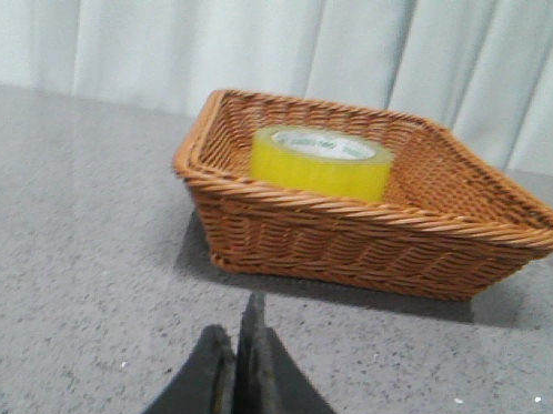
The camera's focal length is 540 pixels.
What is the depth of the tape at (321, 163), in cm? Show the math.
Real size ≈ 10.5 cm
Edge pixels: (252, 148), (389, 174)
Size in the image = sqrt((389 - 252)^2 + (174 - 148)^2) = 139 px
Distance from the camera = focal length * real size / size in the image = 540 * 10.5 / 139 = 40.8 cm
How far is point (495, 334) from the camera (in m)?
0.329
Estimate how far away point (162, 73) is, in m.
0.747
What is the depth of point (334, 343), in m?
0.292
